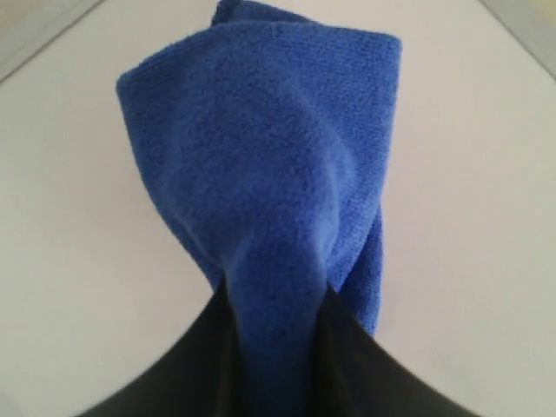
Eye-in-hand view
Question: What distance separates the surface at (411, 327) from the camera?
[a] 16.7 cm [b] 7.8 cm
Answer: [a]

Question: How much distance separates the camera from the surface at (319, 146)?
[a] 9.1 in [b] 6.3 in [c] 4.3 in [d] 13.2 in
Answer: [c]

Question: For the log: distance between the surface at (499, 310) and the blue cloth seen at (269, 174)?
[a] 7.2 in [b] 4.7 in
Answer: [b]

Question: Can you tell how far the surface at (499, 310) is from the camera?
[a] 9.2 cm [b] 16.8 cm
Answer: [b]

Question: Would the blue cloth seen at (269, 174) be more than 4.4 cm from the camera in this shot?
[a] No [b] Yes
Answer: [b]

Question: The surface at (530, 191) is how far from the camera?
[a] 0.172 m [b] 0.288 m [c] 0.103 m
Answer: [a]

